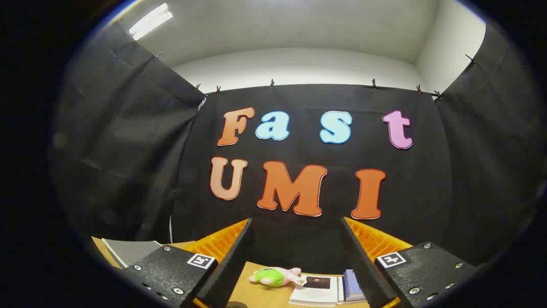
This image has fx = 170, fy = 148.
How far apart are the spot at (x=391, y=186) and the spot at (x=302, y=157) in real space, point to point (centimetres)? 51.6 centimetres
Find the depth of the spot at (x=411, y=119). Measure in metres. 0.758 metres
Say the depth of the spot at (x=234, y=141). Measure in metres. 1.136 metres
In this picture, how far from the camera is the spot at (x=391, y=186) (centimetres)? 68.3 centimetres
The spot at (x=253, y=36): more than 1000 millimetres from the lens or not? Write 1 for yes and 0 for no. 1
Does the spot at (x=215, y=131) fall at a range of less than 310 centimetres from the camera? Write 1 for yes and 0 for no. 1
